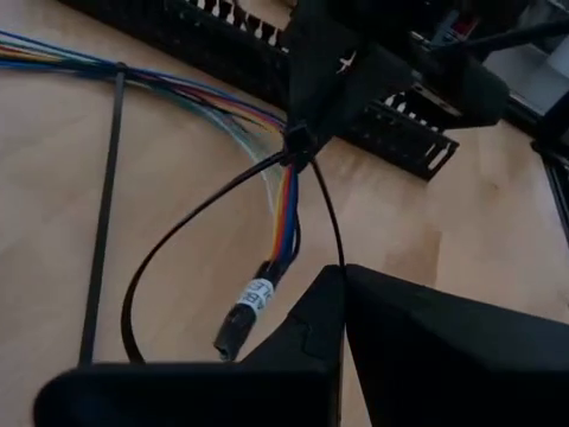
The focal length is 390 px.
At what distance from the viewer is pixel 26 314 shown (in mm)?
163

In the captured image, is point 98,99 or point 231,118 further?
point 231,118

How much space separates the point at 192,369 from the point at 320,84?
19.1 cm

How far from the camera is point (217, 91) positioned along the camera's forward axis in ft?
1.060

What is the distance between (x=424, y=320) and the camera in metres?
0.054

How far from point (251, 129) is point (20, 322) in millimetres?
204

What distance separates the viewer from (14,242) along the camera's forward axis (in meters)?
0.181

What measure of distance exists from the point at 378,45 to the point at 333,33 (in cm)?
2.9

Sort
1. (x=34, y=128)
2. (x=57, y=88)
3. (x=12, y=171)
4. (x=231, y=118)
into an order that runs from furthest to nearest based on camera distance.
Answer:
(x=231, y=118) > (x=57, y=88) > (x=34, y=128) > (x=12, y=171)

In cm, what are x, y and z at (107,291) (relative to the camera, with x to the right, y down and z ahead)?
(-8.2, 3.6, 18.2)

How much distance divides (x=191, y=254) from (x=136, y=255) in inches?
1.08

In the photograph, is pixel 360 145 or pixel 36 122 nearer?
pixel 36 122

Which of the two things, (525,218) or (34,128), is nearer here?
(34,128)

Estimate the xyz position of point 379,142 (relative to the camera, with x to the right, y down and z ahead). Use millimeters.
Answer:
(88, -65, 349)

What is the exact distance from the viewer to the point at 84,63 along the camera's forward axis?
0.908 feet

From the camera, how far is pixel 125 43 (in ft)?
1.063

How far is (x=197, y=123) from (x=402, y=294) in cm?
24.9

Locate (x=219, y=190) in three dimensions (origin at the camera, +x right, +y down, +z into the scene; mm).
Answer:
(-41, -15, 250)

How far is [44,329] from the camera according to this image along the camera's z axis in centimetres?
16.2

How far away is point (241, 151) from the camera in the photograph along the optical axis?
0.288 metres

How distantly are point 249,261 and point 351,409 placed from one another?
95 millimetres

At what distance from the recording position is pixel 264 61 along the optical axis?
0.325 m

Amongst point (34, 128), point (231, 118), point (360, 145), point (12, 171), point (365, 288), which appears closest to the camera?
point (365, 288)
